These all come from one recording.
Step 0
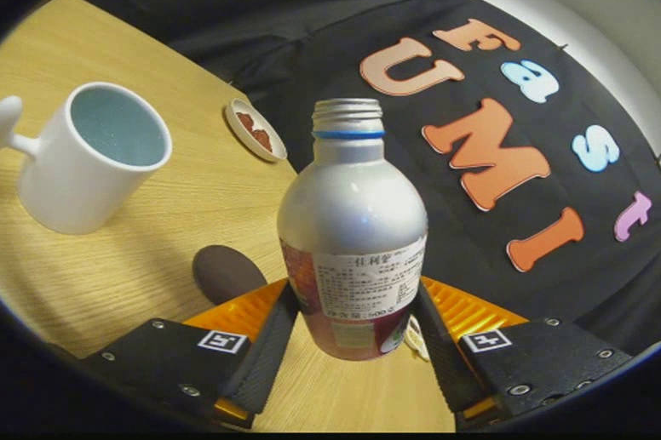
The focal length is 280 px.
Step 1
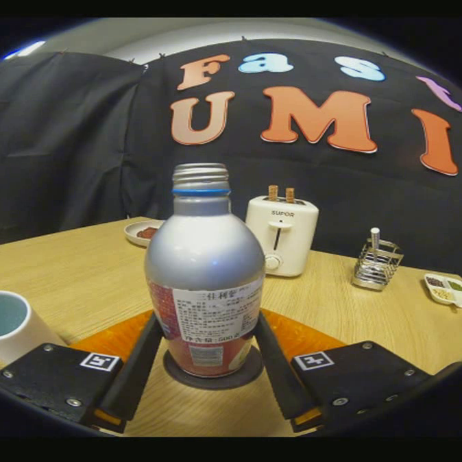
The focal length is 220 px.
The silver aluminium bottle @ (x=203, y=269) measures 2.3 inches across.
